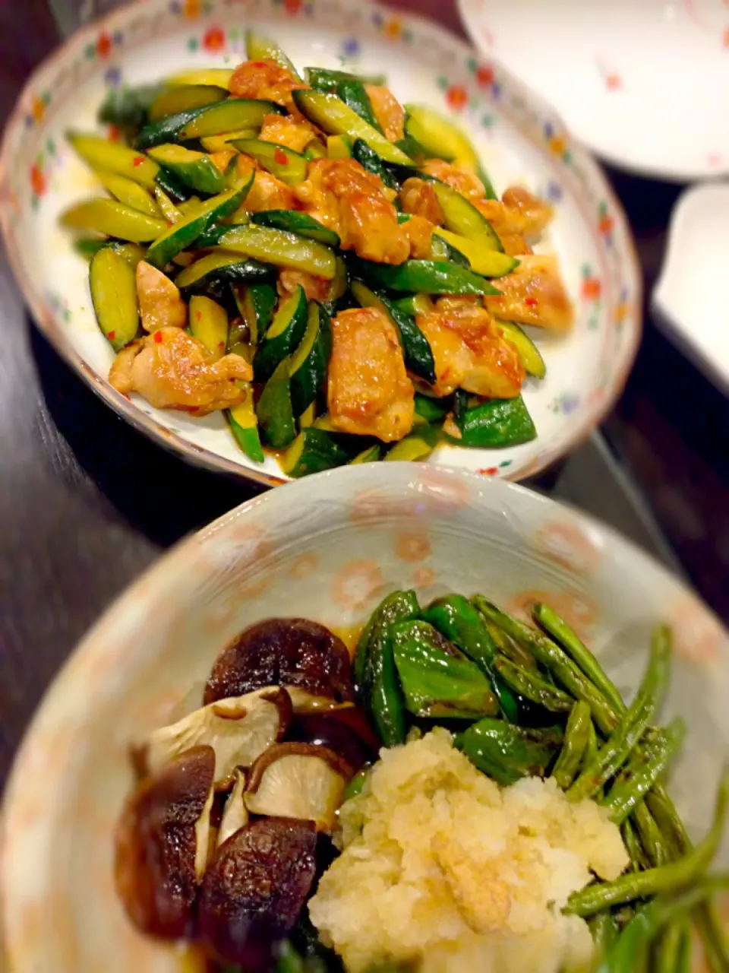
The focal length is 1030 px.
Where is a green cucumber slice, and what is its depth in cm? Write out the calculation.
Position in the image: (345, 124)
Opposite edges: (294, 91), (411, 163)
Apparent size = sqrt((411 - 294)^2 + (163 - 91)^2) = 137 px
Actual size: about 5.5 cm
Depth = focal length * actual size / apparent size = 1030 * 5.5 / 137 = 41.4 cm
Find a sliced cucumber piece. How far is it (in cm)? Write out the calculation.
Position in the image: (422, 277)
Opposite edges: (350, 267), (500, 292)
Apparent size = sqrt((500 - 350)^2 + (292 - 267)^2) = 152 px
Actual size: about 5.7 cm
Depth = focal length * actual size / apparent size = 1030 * 5.7 / 152 = 38.6 cm
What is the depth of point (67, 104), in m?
0.374
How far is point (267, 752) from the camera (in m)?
0.298
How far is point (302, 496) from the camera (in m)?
0.309
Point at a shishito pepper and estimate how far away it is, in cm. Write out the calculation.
Position in the image: (383, 667)
Opposite edges: (385, 746), (389, 596)
Apparent size = sqrt((389 - 385)^2 + (746 - 596)^2) = 150 px
Actual size: about 4.6 cm
Depth = focal length * actual size / apparent size = 1030 * 4.6 / 150 = 31.6 cm
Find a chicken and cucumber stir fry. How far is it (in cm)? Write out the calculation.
Position in the image: (315, 267)
Opposite edges: (70, 138), (544, 372)
Apparent size = sqrt((544 - 70)^2 + (372 - 138)^2) = 529 px
Actual size: about 19.4 cm
Depth = focal length * actual size / apparent size = 1030 * 19.4 / 529 = 37.8 cm
